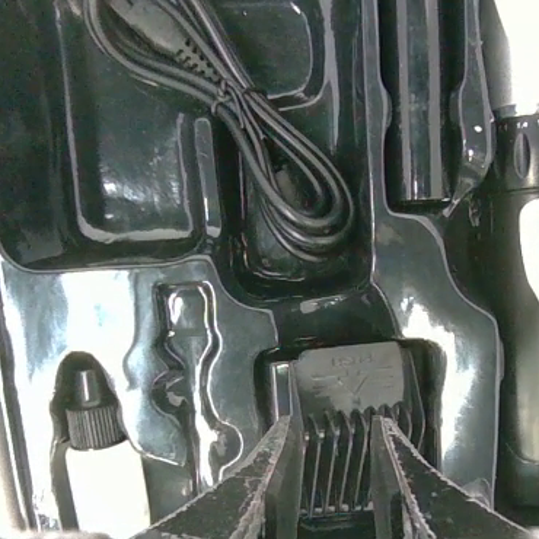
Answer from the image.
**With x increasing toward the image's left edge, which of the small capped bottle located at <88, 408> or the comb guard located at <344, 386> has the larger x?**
The small capped bottle

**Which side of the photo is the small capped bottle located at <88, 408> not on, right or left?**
Right

